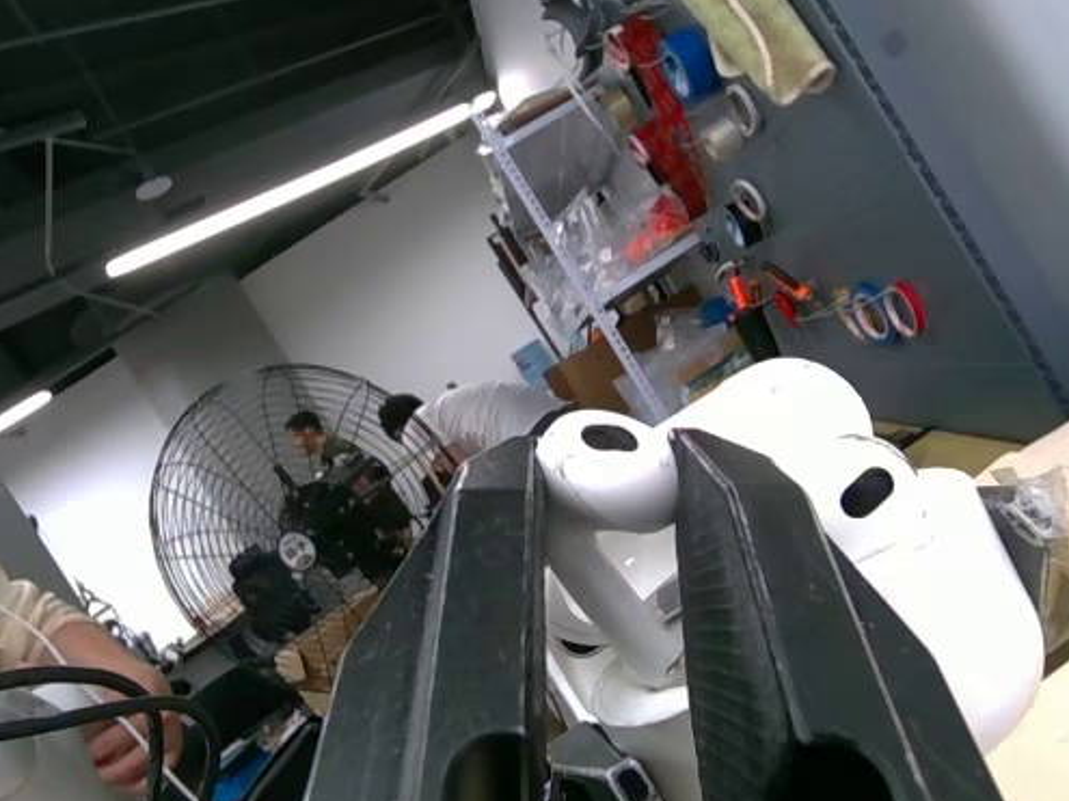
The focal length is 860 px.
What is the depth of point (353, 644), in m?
0.067
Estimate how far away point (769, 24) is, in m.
0.968
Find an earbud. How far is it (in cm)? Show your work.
Pixel: (605, 469)
Opposite edges: (606, 413), (606, 530)
Apparent size = 530 - 413 = 117 px
Real size ≈ 1.4 cm
Distance = focal length * real size / apparent size = 860 * 1.4 / 117 = 10.3 cm
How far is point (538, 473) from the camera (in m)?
0.091
